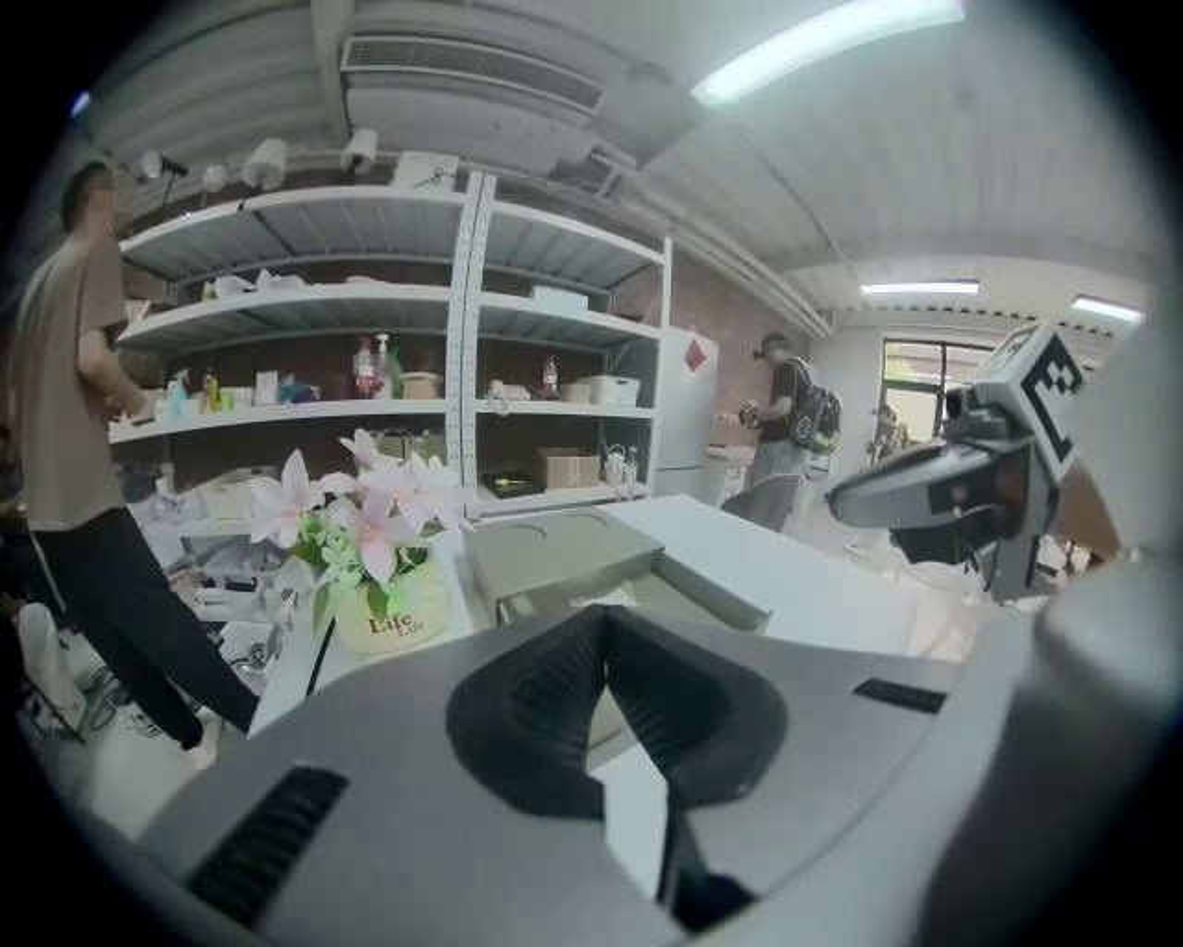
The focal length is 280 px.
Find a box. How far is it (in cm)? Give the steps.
Position in the image: (561, 468)
Opposite edges: (536, 467), (597, 467)
Span in pixels = 597 − 536 = 61 px
Real span ≈ 30.7 cm
Depth = focal length × real span / span in pixels = 280 × 30.7 / 61 = 140.9 cm
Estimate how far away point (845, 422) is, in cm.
341.0
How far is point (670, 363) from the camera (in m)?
1.498
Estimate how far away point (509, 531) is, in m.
0.391
